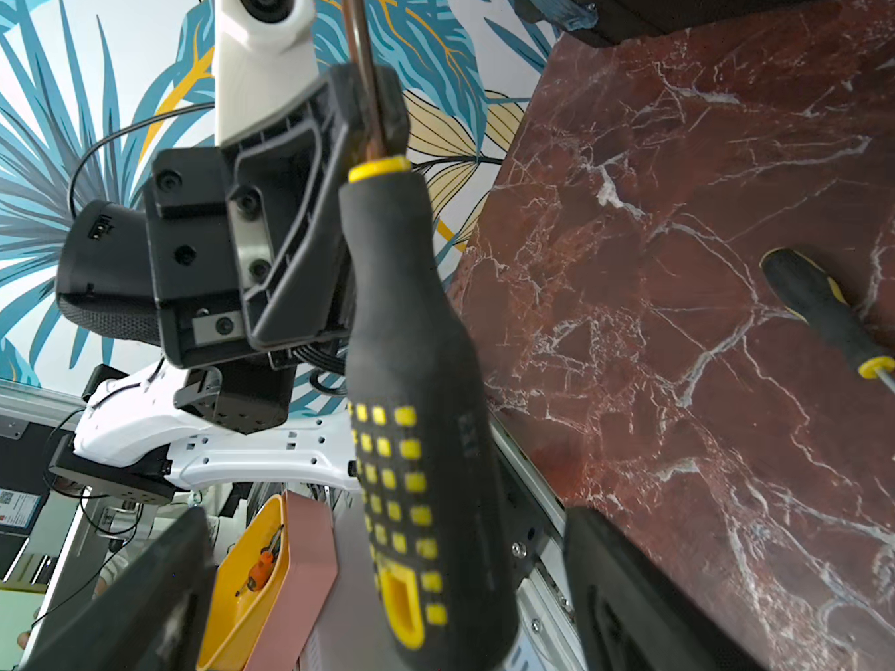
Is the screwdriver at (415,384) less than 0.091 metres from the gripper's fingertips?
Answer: Yes.
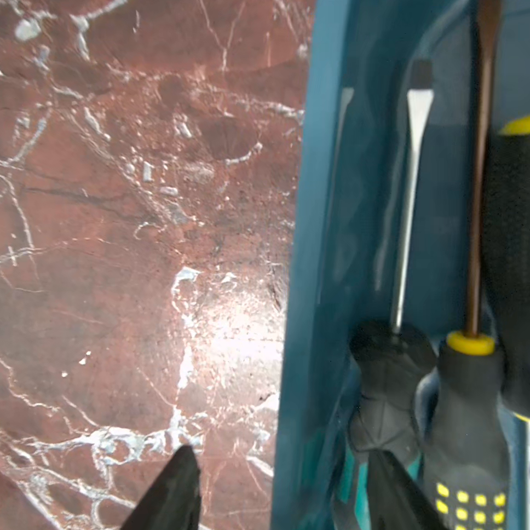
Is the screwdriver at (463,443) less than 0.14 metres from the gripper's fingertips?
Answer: Yes.
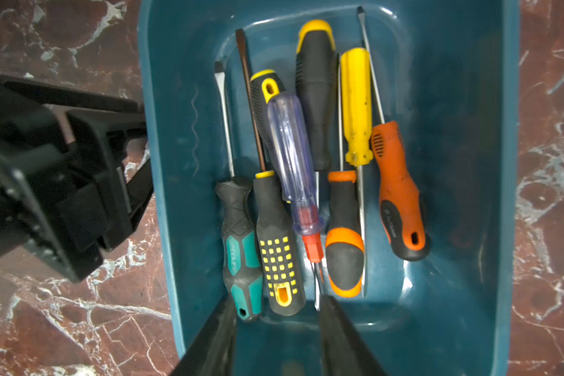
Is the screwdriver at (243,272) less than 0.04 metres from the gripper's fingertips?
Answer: No.
